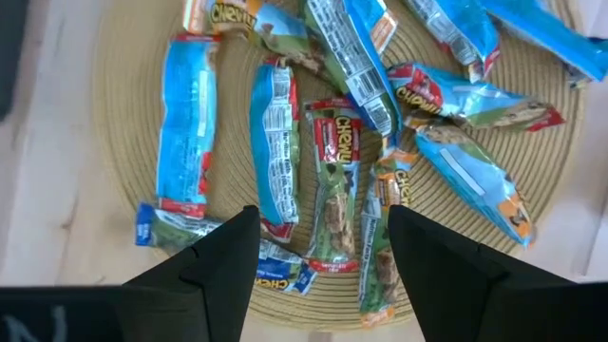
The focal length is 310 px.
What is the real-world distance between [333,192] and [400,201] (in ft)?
0.156

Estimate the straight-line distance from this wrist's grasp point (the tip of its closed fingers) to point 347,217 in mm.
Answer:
111

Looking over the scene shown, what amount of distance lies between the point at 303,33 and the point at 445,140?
119mm

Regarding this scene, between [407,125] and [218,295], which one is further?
[407,125]

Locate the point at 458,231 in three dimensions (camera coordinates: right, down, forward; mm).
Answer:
(121, 49, 237)

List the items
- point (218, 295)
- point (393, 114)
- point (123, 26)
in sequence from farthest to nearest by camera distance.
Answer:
point (123, 26) → point (393, 114) → point (218, 295)

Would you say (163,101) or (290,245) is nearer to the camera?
(163,101)

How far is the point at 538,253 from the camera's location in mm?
244

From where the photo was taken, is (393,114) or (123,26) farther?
(123,26)

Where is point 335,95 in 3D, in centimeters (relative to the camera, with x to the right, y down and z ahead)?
(2.5, -5.2, 22.3)

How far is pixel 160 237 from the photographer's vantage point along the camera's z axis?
0.700 feet

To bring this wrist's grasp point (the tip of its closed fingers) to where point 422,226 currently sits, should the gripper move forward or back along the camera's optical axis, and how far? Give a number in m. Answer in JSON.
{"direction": "back", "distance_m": 0.023}

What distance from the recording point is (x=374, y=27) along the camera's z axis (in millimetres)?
207

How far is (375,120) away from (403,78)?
0.120ft

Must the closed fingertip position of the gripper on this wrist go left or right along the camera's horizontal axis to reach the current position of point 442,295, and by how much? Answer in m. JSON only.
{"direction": "right", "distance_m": 0.024}

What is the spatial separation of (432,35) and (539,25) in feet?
0.215

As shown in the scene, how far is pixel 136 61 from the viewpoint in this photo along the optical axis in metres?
0.224

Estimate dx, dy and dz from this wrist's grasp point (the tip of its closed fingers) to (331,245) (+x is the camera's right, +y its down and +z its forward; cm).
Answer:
(1.0, 3.5, 10.5)

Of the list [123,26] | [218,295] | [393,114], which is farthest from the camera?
[123,26]

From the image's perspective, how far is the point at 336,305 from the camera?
0.241 metres

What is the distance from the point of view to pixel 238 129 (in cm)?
22.9

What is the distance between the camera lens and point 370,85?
7.63 inches

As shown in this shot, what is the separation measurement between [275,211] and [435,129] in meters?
0.122

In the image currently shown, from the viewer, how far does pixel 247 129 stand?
0.230 meters

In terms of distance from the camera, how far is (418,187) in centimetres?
23.4

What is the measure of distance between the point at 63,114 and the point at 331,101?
197 millimetres

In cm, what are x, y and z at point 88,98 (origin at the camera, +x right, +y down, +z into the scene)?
(-15.7, -5.1, 22.6)
